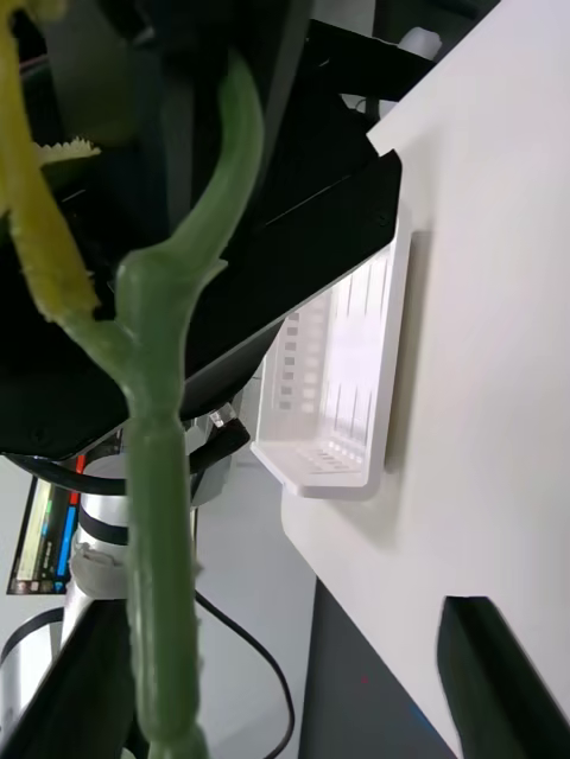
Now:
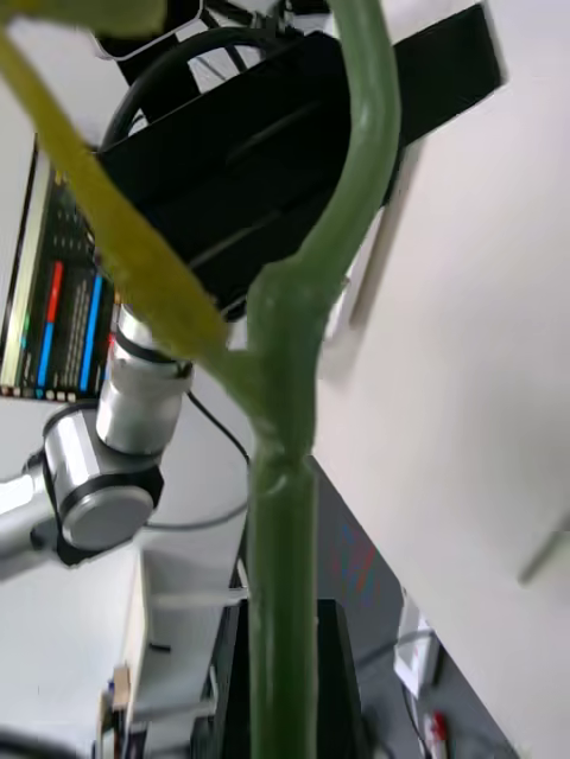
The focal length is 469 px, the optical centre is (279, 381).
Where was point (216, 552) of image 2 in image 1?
out of view
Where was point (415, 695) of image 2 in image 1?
out of view
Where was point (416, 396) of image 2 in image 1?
[487, 550]
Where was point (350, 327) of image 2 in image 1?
[386, 472]
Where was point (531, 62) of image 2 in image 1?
[524, 164]
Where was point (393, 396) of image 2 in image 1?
[456, 553]
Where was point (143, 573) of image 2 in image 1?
out of view
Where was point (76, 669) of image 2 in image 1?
out of view
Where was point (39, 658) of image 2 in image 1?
out of view
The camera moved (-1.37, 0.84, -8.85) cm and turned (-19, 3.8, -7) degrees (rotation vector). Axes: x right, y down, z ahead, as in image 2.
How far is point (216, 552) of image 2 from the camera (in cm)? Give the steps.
In image 1: out of view, so can't triangulate
Estimated depth ≈ 328.3 cm
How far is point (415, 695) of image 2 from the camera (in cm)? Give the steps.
In image 1: out of view, so can't triangulate
Estimated depth ≈ 156.2 cm
